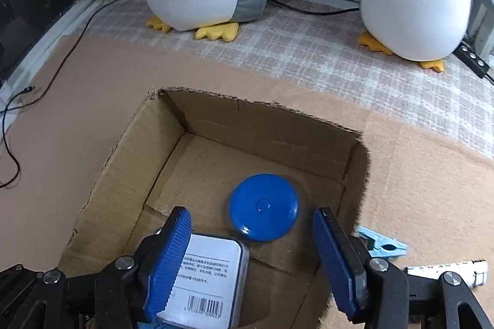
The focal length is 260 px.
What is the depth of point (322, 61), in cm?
26.4
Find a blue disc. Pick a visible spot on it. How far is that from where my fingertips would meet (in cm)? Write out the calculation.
Where the fingertips would meet: at (253, 216), depth: about 12.9 cm
Blue disc: at (262, 205), depth: about 18.2 cm
Ahead = object depth - fingertip depth = 18.2 - 12.9 = 5.3 cm
Right of the fingertips: about 0.7 cm
Down from the fingertips: about 0.6 cm
Total distance = sqrt(ahead^2 + right^2 + down^2) = sqrt(5.3^2 + 0.7^2 + 0.6^2) = 5.4 cm
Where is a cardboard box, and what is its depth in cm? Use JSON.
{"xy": [186, 147], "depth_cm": 23.4}
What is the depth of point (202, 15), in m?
0.29
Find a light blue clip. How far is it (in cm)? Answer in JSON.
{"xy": [381, 247], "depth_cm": 16.1}
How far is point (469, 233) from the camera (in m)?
0.15
